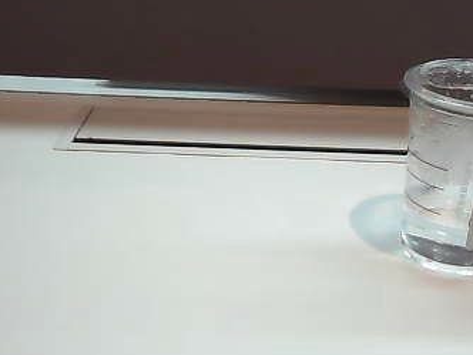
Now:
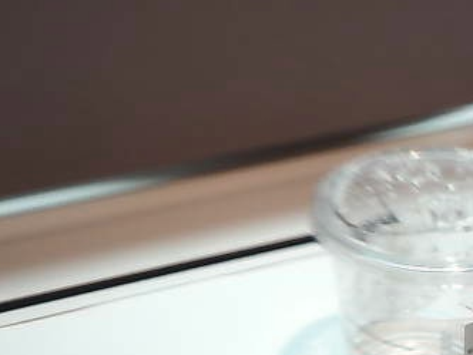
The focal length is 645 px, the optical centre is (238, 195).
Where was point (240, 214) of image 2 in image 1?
[348, 129]
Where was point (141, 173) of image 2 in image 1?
[280, 87]
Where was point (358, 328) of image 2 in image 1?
[416, 159]
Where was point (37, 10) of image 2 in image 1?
out of view
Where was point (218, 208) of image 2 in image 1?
[333, 123]
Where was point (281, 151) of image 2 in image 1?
[392, 97]
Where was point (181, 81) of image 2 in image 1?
[329, 20]
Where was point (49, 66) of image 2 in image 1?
out of view
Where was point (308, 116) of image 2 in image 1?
hidden
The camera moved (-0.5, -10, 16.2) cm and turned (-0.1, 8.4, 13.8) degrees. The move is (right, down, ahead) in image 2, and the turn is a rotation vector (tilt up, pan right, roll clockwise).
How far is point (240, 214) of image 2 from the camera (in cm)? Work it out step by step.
In image 1: (348, 129)
Lens distortion: small
Corrected for the turn = (348, 129) rotated by (0.1, -8.4, -13.8) degrees = (235, 116)
Disparity in y = 116 - 214 = -98 px
Pixels from centre = 116 - 195 = -79 px
Depth = (focal length * move down - pixels from centre * move ahead) / disparity = (645 * (-10) - (-79) * 16.2) / (-98) = (-6450 - (-1279.8)) / (-98) = -5170.2 / (-98) = 52.8 cm
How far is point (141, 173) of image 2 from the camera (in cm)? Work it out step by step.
In image 1: (280, 87)
Lens distortion: small
Corrected for the turn = (280, 87) rotated by (0.1, -8.4, -13.8) degrees = (159, 90)
Disparity in y = 90 - 173 = -83 px
Pixels from centre = 90 - 195 = -105 px
Depth = (focal length * move down - pixels from centre * move ahead) / disparity = (645 * (-10) - (-105) * 16.2) / (-83) = (-6450 - (-1701)) / (-83) = -4749 / (-83) = 57.2 cm
